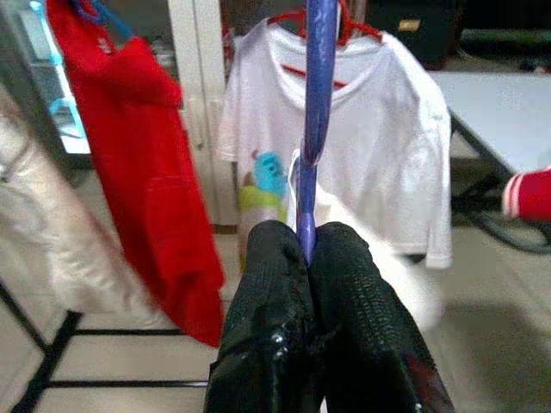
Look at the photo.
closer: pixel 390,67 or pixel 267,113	Pixel 390,67.
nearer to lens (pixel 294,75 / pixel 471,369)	Pixel 294,75.
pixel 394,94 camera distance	45.8 centimeters.
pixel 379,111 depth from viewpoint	47.7 centimeters.
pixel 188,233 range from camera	45.9 centimeters.
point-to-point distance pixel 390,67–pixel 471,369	86.1 centimeters.
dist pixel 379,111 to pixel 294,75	13.9 centimeters.
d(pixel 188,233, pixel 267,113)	25.0 centimeters.
